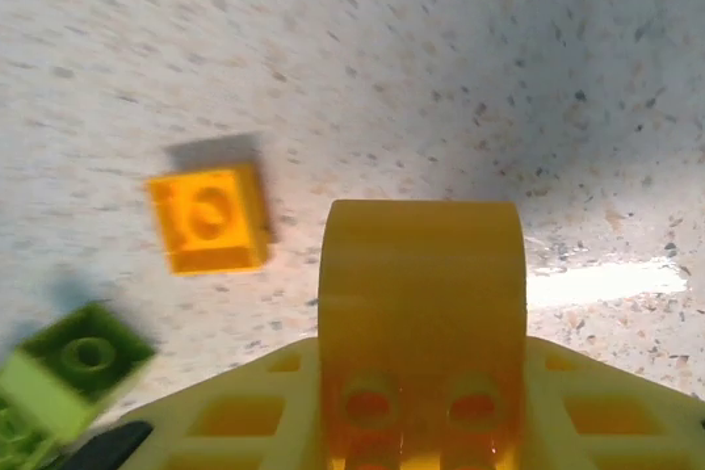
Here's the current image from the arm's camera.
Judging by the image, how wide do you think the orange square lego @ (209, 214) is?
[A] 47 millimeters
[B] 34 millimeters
B
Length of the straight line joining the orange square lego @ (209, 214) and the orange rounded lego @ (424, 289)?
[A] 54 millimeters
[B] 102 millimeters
B
